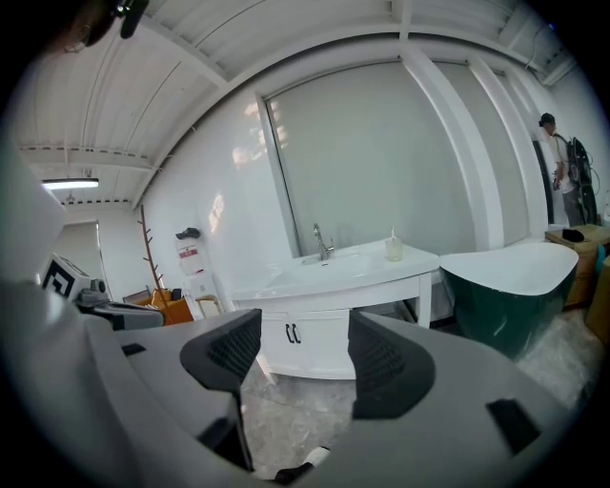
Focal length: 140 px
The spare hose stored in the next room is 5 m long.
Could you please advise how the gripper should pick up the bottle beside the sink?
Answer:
Grasp it gently around its body and keep it upright so that nothing spills.
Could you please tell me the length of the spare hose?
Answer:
5 m
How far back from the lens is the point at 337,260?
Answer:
904mm
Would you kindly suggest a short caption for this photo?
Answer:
Gripper facing a white sink cabinet
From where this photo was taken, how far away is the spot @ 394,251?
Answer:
604mm
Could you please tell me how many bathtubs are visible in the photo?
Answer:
There is one bathtub.
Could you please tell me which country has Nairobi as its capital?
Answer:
Kenya
